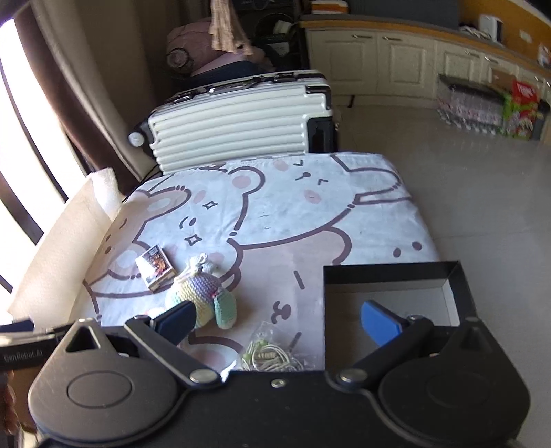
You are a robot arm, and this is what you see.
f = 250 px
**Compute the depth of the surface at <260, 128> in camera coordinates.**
Approx. 64.3 centimeters

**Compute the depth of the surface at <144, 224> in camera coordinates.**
Approx. 55.2 centimeters

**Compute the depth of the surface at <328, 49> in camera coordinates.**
Approx. 134.8 centimeters

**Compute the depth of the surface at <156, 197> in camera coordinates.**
Approx. 62.5 centimeters

